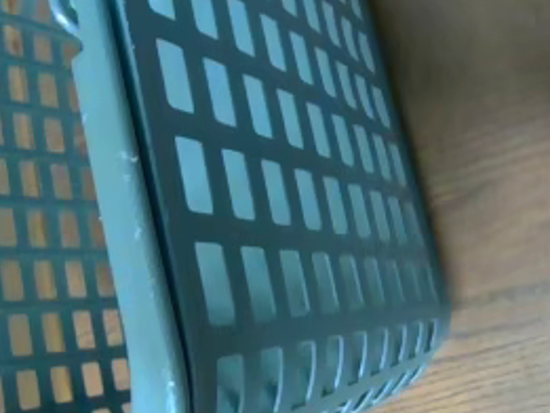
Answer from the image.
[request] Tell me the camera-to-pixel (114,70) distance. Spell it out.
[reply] One hundred ninety-one millimetres.
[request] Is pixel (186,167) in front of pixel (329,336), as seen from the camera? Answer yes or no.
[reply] Yes.
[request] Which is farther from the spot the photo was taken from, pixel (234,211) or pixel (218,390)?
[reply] Pixel (234,211).
